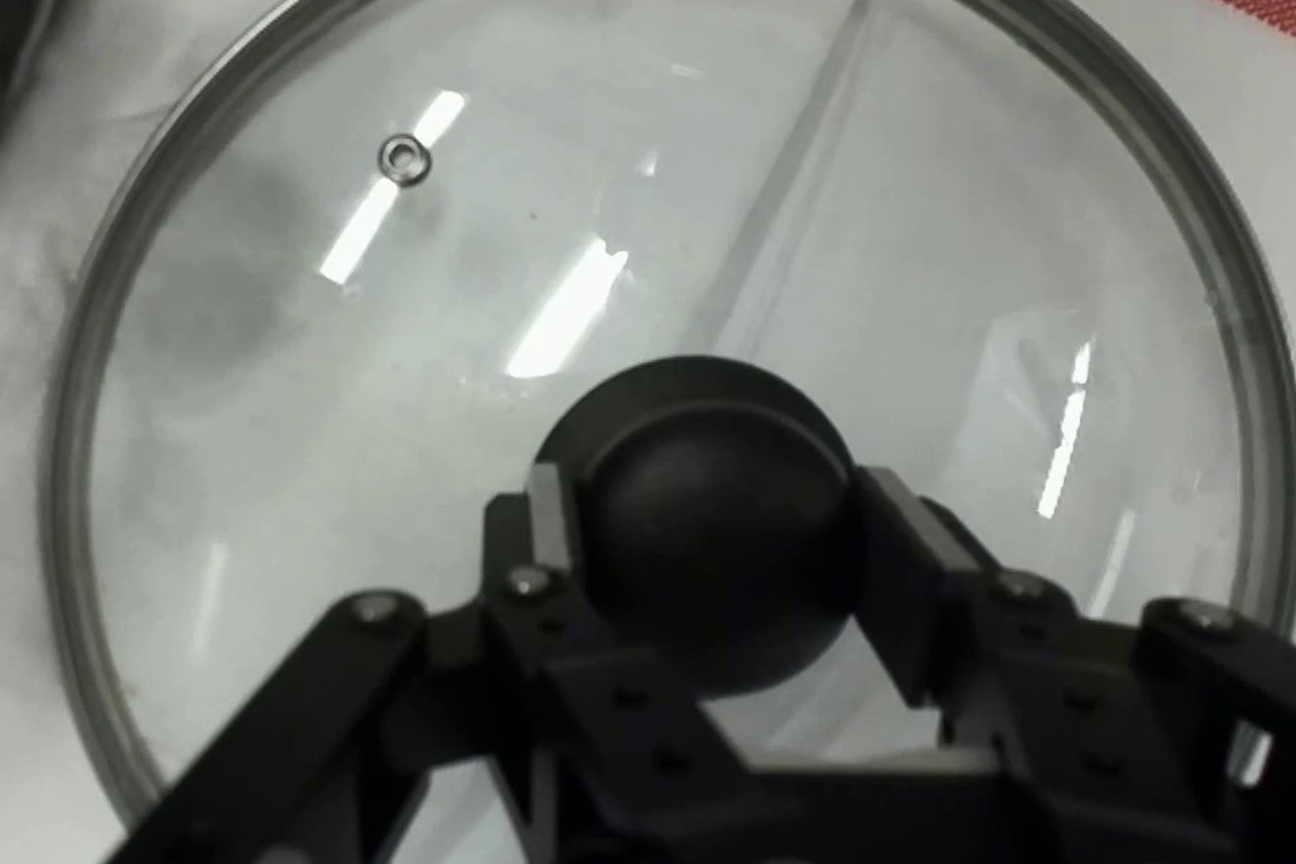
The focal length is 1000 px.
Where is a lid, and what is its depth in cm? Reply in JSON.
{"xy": [578, 152], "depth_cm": 21.3}
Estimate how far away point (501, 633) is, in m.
0.116
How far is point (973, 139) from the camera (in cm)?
21.5
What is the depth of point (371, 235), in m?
0.212
